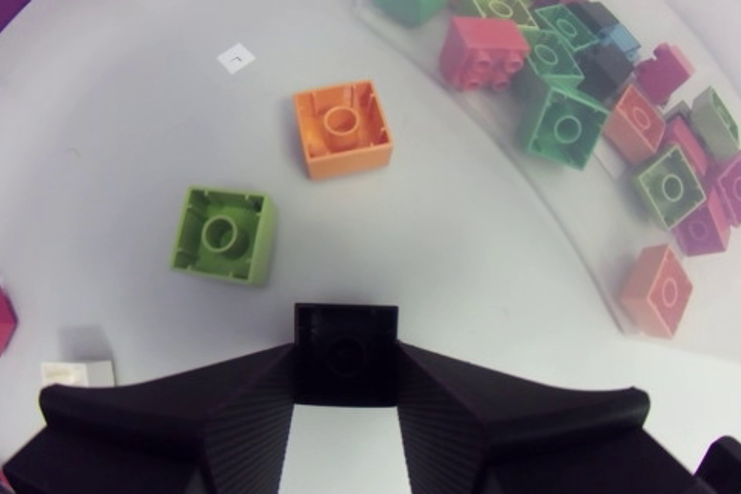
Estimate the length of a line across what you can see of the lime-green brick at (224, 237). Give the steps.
Actual size: about 3.2 cm
Opposite edges: (217, 278), (233, 191)
Size in the image = sqrt((233 - 217)^2 + (278 - 191)^2) = 88 px
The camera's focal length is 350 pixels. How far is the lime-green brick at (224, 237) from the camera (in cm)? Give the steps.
Distance from the camera = focal length * actual size / size in the image = 350 * 3.2 / 88 = 12.7 cm
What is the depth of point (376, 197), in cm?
13.9
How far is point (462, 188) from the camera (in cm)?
14.1
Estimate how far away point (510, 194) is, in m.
0.14
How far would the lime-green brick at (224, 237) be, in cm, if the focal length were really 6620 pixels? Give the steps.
Distance from the camera = focal length * actual size / size in the image = 6620 * 3.2 / 88 = 240.7 cm
